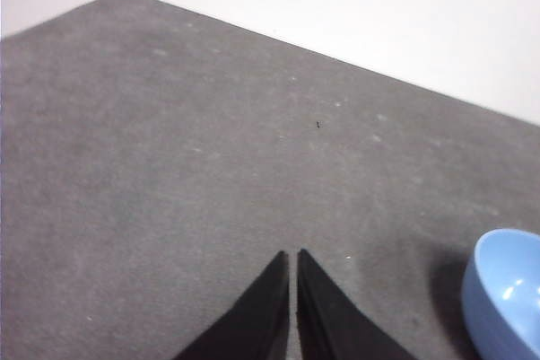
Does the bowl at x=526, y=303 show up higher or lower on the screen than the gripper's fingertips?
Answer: The bowl at x=526, y=303 is lower in the image.
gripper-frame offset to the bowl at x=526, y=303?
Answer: You'd move 6.8 inches right, 5.3 inches down and 5.7 inches forward.
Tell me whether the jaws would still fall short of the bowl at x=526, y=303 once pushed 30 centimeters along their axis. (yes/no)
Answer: no
